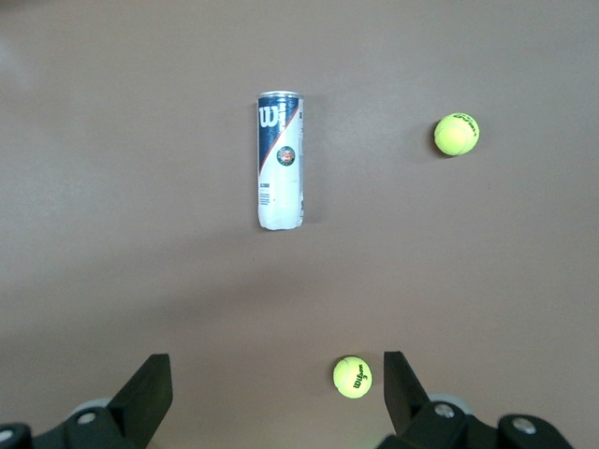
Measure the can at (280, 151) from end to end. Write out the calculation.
Physical size ≈ 21.1 cm
Edges: (280, 91), (280, 229)
Apparent size = 229 - 91 = 138 px
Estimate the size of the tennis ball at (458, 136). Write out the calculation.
Physical size ≈ 6.6 cm
Edges: (447, 116), (466, 152)
Apparent size = √((466 - 447)² + (152 - 116)²) = 41 px
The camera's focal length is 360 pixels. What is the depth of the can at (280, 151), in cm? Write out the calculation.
Distance = focal length · physical size / apparent size = 360 · 21.1 / 138 = 55.0 cm
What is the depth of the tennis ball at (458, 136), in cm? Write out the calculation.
Distance = focal length · physical size / apparent size = 360 · 6.6 / 41 = 58.0 cm
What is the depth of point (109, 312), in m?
0.67
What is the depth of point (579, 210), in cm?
63.7
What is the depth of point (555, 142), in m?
0.62
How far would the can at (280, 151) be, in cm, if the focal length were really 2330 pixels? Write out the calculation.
Distance = focal length · physical size / apparent size = 2330 · 21.1 / 138 = 356.3 cm
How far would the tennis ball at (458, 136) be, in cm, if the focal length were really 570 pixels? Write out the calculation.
Distance = focal length · physical size / apparent size = 570 · 6.6 / 41 = 91.8 cm
